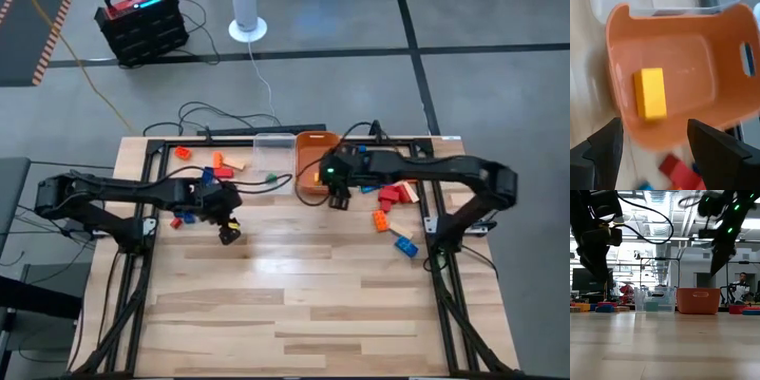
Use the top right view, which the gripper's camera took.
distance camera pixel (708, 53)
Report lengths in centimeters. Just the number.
29.7
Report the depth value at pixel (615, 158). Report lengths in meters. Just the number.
0.084
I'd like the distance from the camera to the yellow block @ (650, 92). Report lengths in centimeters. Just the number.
21.9
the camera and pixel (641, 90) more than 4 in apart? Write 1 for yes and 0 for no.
1
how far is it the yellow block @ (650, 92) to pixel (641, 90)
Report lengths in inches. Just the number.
0.4
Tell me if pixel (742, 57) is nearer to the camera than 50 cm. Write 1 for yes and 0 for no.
1
